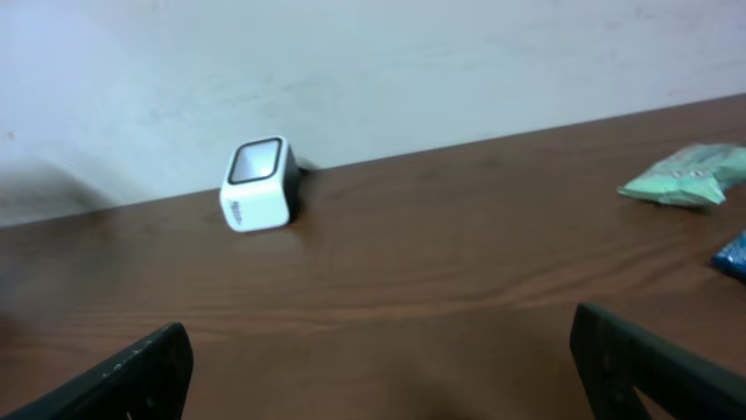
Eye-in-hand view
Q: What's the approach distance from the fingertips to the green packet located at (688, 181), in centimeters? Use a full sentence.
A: In the pointing direction, the distance still to close between the jaws and the green packet located at (688, 181) is 24.8 cm.
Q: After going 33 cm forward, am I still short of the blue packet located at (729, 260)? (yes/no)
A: No.
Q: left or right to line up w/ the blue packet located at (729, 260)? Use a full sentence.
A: The blue packet located at (729, 260) lies to the gripper's right.
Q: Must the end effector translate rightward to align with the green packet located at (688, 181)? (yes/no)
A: Yes.
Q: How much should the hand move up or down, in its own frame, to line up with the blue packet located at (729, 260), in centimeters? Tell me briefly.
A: Move the gripper 7.8 cm down.
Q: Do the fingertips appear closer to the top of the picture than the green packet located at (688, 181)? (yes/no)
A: No.
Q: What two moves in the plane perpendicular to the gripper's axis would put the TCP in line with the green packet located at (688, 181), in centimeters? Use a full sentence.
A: It's 28.6 cm right and 4.7 cm down in the gripper's frame.
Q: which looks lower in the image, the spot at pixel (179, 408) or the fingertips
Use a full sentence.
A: In the image, the spot at pixel (179, 408) appears lower than the fingertips.
